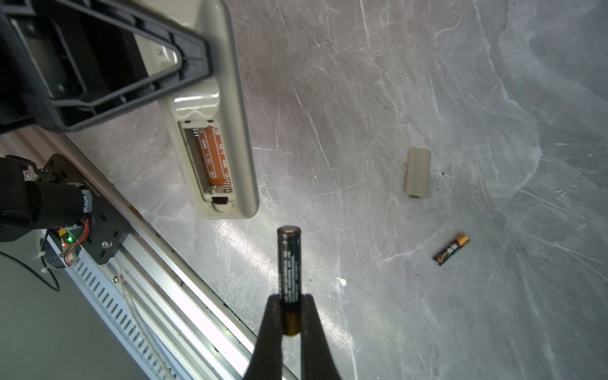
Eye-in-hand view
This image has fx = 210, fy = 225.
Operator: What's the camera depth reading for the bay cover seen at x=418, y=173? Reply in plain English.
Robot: The scene depth at the bay cover seen at x=418, y=173 is 25.6 cm.
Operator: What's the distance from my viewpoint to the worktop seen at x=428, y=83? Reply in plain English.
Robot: Seen from the camera, the worktop seen at x=428, y=83 lies at a depth of 27.3 cm.
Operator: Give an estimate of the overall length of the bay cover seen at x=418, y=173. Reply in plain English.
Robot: The maximum extent of the bay cover seen at x=418, y=173 is roughly 5.8 cm.
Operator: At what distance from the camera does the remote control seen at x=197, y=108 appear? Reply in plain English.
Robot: Measured from the camera, the remote control seen at x=197, y=108 is 11.9 cm away.
